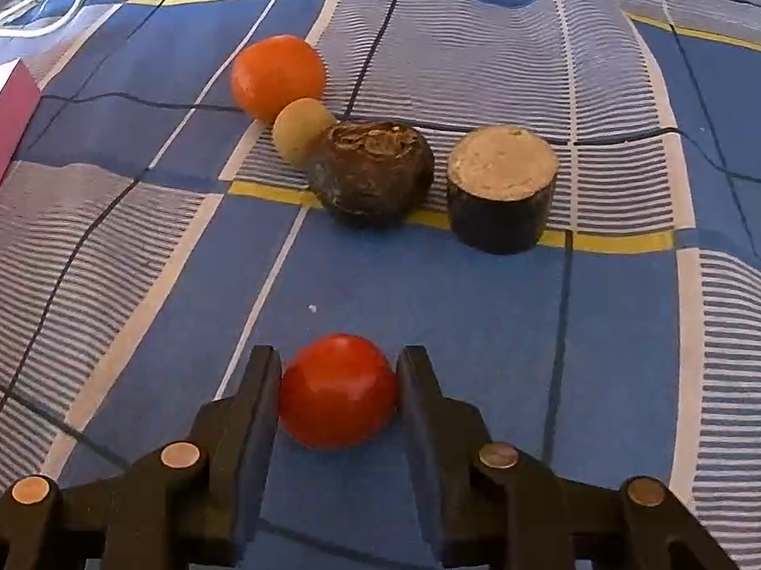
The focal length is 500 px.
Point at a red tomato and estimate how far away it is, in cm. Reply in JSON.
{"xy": [340, 388], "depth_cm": 11.1}
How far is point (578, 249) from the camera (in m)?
0.15
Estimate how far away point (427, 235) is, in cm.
16.4
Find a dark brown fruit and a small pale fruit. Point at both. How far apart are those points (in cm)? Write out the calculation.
Dark brown fruit: at (368, 174), depth ≈ 15.9 cm
Small pale fruit: at (305, 119), depth ≈ 18.3 cm
Difference across the image ≈ 3.2 cm
Depth difference = 18.3 - 15.9 = 2.4 cm
Straight-line distance = √(difference across the image² + depth difference²) = √(3.2² + 2.4²) = 4.0 cm
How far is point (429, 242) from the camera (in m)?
0.16
